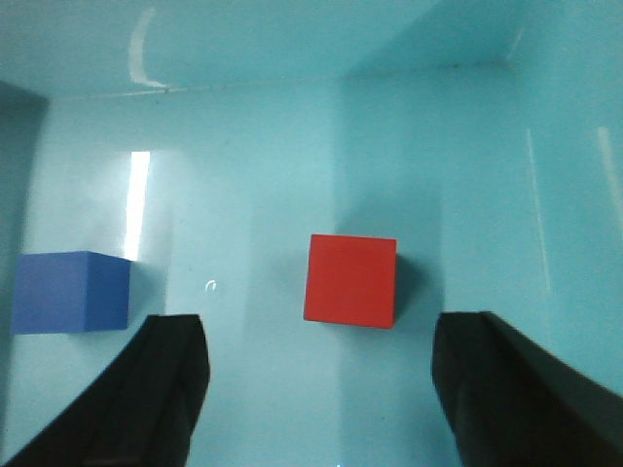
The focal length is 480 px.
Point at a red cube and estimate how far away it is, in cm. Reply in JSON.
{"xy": [350, 280], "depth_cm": 19.2}
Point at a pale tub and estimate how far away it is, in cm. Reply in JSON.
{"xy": [293, 58], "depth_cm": 23.7}
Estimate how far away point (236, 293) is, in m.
0.233
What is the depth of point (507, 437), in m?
0.073
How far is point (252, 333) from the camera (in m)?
0.227
